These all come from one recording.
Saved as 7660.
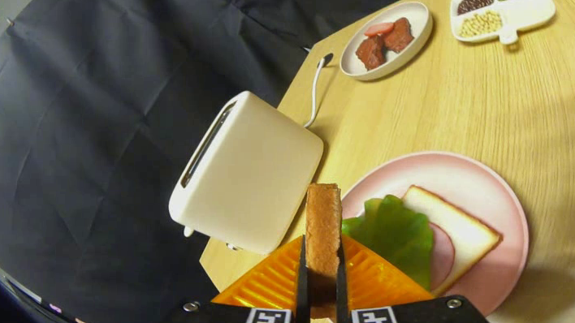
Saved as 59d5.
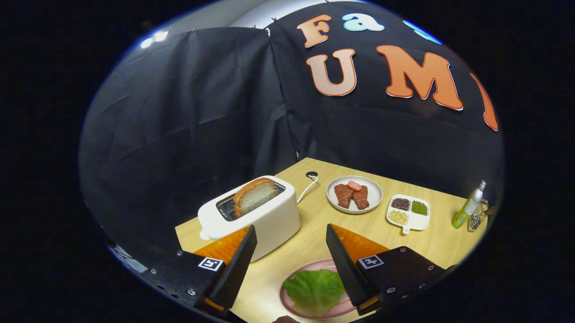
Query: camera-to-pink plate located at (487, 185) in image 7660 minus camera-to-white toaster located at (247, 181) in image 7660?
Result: Estimated -17.6 cm.
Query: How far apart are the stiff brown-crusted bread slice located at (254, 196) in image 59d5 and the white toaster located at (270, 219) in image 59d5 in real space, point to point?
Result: About 6.2 cm apart.
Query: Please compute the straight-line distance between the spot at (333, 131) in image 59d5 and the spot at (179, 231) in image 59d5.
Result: Somewhere around 96.6 cm.
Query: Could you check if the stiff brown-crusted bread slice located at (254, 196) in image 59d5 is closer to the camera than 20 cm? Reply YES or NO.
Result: NO
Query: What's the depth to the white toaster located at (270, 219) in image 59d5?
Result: It's 26.4 cm away.
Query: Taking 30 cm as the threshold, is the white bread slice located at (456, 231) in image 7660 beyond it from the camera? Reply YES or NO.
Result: NO
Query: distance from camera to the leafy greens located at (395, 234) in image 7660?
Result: The leafy greens located at (395, 234) in image 7660 sits about 18.9 cm away.
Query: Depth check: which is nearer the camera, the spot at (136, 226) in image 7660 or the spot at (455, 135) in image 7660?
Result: Looks like the spot at (455, 135) in image 7660.
